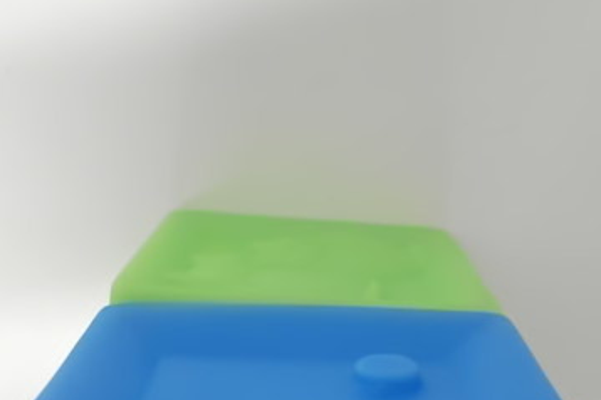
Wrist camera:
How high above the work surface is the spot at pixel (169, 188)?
0.0 centimeters.
